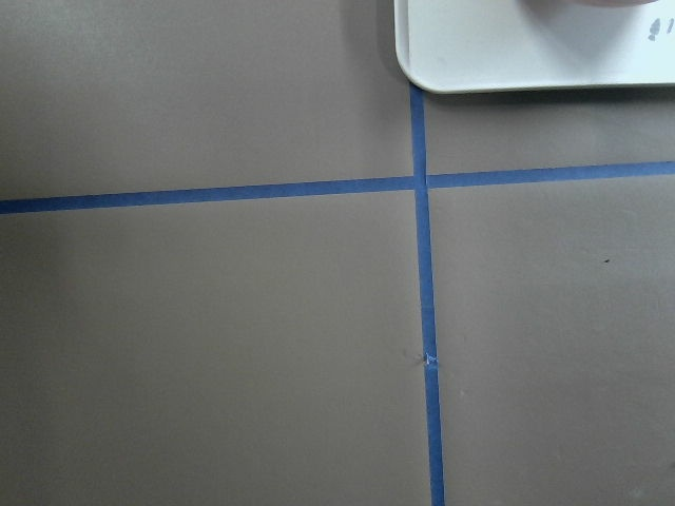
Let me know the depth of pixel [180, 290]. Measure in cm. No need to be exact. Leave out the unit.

37

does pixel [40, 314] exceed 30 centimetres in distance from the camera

Yes.

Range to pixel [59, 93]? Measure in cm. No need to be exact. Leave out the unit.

36

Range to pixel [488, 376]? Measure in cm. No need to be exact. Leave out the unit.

37

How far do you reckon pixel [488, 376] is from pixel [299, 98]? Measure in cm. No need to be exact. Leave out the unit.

25

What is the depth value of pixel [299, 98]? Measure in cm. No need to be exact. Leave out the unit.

36

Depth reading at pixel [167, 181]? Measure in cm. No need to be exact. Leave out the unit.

36

